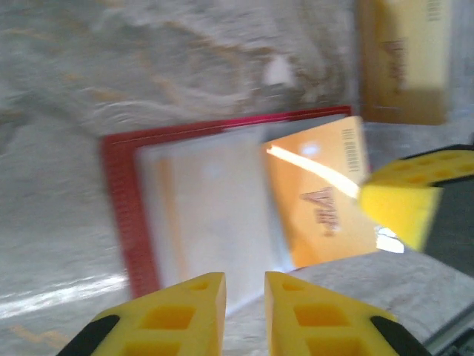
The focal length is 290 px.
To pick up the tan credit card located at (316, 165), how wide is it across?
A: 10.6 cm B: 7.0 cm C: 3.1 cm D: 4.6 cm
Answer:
D: 4.6 cm
